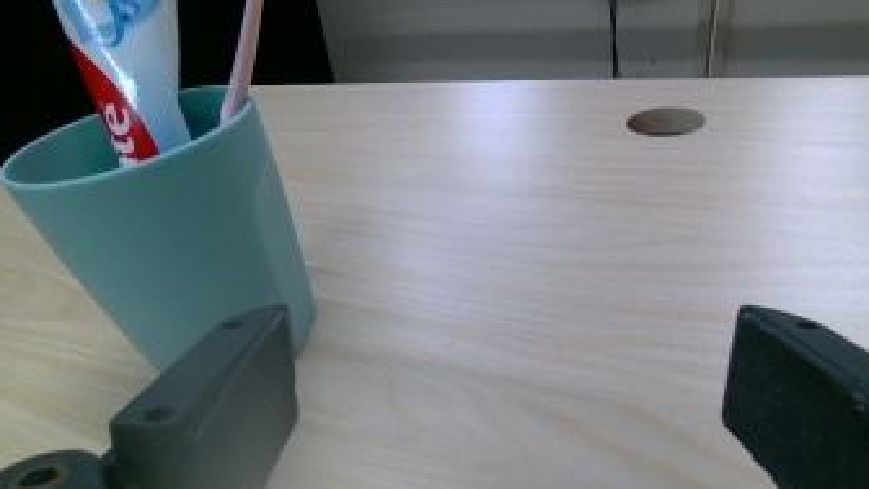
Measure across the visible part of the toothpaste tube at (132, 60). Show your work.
Actual size ≈ 3.3 cm
Edge pixels: (85, 79), (177, 44)
Size in the image = √((177 − 85)² + (79 − 44)²) = 98 px
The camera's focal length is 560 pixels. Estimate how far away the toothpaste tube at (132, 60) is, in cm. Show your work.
Distance from the camera = focal length × actual size / size in the image = 560 × 3.3 / 98 = 18.9 cm
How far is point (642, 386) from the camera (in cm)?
19.8
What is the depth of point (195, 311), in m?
0.203
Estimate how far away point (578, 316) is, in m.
0.232
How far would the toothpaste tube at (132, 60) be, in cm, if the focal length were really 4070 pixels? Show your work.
Distance from the camera = focal length × actual size / size in the image = 4070 × 3.3 / 98 = 137.1 cm
